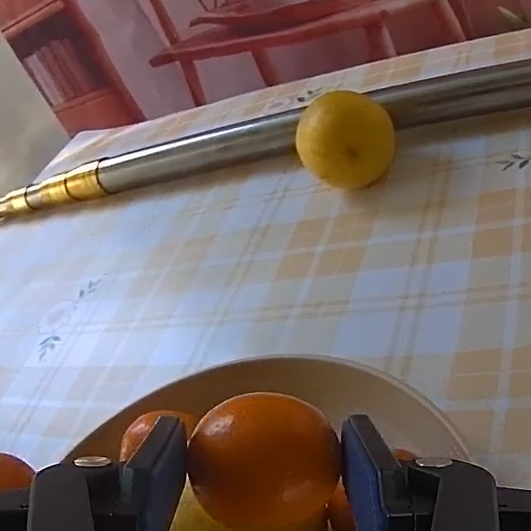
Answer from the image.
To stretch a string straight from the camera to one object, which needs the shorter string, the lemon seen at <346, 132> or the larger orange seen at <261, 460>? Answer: the larger orange
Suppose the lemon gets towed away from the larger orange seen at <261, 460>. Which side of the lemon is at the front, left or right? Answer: right
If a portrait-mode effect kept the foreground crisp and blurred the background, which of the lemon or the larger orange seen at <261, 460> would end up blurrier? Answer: the lemon
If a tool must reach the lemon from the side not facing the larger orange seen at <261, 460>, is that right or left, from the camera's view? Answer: right
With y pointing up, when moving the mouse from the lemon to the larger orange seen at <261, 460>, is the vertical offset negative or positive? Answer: negative
